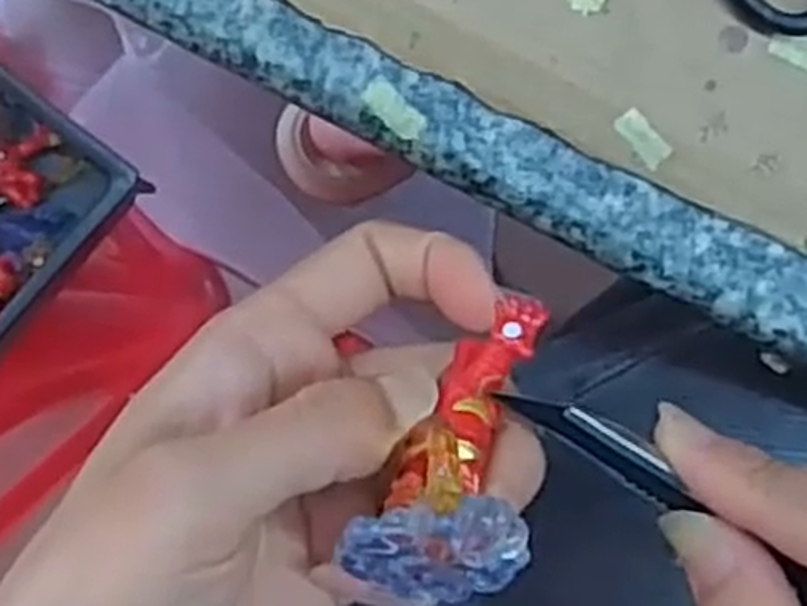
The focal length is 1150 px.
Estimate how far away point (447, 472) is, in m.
0.203
